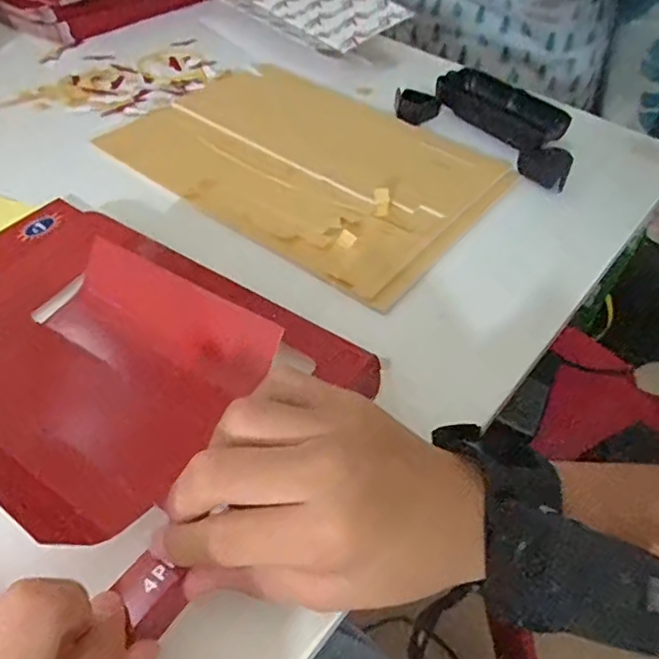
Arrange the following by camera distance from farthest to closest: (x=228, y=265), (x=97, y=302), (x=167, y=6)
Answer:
(x=167, y=6), (x=228, y=265), (x=97, y=302)

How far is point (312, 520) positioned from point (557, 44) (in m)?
1.28

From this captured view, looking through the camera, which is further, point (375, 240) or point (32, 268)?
point (375, 240)

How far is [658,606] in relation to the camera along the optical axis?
19.6 cm

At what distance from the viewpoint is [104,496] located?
237 mm

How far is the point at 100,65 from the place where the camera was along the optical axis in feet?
1.69

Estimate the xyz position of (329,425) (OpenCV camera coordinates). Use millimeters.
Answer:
(0, 34, 207)

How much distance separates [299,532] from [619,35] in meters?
1.33

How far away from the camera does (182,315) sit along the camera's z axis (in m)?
0.29

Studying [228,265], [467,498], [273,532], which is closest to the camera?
[273,532]

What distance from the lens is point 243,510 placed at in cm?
19.1

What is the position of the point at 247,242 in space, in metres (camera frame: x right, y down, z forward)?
(-0.051, -0.054, 0.369)

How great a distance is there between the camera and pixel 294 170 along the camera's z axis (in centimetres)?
42.1

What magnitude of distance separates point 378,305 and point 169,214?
15.4 centimetres

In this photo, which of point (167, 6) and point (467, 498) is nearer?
point (467, 498)

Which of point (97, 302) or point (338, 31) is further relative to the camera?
point (338, 31)

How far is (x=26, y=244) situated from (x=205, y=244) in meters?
0.10

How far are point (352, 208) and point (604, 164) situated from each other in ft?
0.79

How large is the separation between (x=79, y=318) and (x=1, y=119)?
236 mm

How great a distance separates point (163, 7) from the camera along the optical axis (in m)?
0.65

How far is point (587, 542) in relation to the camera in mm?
213

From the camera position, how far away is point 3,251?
346 mm

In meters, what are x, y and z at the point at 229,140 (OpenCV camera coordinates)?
(-0.075, -0.142, 0.444)
